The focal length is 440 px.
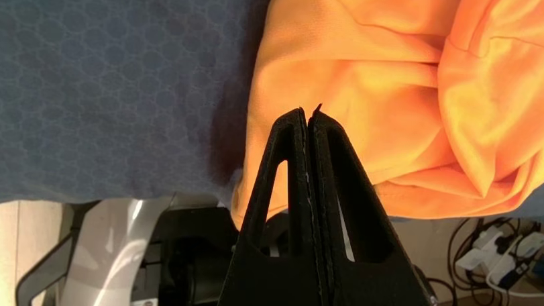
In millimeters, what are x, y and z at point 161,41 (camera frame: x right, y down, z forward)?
(-38, -38, 149)

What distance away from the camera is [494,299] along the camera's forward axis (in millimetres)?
1325

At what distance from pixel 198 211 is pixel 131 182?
0.39 meters

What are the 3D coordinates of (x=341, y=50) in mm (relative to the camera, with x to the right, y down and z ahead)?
(25, -36, 155)

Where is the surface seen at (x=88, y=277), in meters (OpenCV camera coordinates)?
(-0.228, 0.155, 0.544)

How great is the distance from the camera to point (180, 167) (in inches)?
7.53

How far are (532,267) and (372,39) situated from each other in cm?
143.1

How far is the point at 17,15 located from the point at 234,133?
0.09 m

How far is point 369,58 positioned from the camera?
0.17 m

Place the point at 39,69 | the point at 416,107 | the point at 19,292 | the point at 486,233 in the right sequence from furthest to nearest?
1. the point at 486,233
2. the point at 19,292
3. the point at 416,107
4. the point at 39,69

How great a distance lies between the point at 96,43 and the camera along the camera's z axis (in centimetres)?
14.2

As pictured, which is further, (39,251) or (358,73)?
(39,251)

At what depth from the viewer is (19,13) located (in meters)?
0.13

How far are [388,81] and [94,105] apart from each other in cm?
11.7

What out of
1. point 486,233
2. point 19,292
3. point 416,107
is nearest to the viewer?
point 416,107

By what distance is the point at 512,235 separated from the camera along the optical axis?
1213 mm

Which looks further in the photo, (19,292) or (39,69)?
(19,292)

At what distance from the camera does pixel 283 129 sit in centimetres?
11.8

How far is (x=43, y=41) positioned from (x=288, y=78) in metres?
0.08

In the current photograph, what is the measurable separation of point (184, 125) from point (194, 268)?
0.52 metres

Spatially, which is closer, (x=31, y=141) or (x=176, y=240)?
(x=31, y=141)

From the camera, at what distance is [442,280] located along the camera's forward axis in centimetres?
123.1

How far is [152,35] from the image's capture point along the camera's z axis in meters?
0.15
